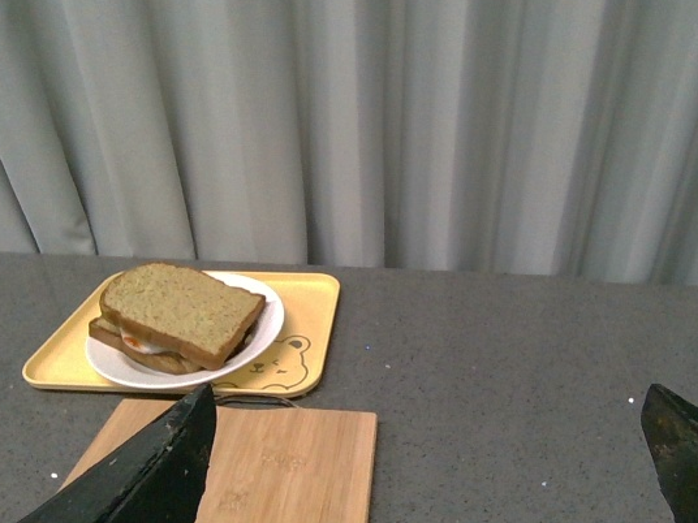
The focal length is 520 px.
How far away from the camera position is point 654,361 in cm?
53.2

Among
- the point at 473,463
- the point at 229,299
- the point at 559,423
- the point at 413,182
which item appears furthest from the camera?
the point at 413,182

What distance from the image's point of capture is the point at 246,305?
547 millimetres

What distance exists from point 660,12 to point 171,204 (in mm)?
637

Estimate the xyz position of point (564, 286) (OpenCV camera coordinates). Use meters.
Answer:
(0.286, 0.034, 0.673)

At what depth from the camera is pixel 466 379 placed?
1.688ft

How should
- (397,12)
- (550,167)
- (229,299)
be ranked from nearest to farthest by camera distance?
(229,299) → (397,12) → (550,167)

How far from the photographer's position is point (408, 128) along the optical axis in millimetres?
666

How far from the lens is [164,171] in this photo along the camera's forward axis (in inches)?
27.15

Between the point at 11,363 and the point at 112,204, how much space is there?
245 mm

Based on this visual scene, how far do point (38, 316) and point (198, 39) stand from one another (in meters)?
0.385

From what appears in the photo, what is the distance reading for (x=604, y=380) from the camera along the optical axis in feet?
1.664

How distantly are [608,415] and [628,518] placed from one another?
0.109 meters

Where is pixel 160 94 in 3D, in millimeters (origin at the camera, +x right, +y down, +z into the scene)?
(-230, -205, 653)

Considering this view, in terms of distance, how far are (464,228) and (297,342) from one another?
0.285 meters

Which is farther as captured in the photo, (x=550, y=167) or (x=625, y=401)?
(x=550, y=167)

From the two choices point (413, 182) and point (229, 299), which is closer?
point (229, 299)

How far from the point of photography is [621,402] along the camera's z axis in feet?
1.571

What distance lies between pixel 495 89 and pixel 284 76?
0.838ft

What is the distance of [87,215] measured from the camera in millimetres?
756

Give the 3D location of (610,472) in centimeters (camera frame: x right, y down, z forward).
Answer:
(21.6, 17.5, 40.9)

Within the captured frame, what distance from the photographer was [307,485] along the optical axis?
39.3cm
